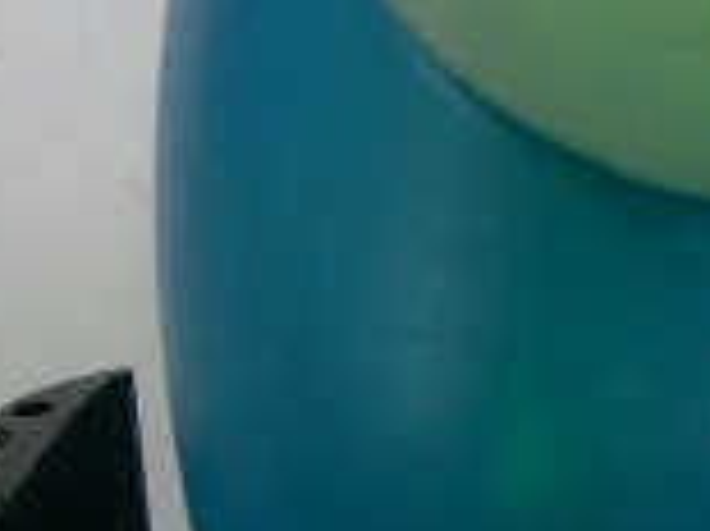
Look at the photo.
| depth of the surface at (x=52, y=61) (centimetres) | 24.1 |
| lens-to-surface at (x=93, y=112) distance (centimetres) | 23.6 |
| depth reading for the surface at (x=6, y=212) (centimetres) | 22.8 |
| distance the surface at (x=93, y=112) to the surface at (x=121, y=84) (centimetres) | 0.9 |
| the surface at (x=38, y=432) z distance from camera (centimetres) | 8.7 |
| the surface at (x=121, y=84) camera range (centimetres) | 23.8 |
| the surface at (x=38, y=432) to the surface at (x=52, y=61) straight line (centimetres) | 17.1 |
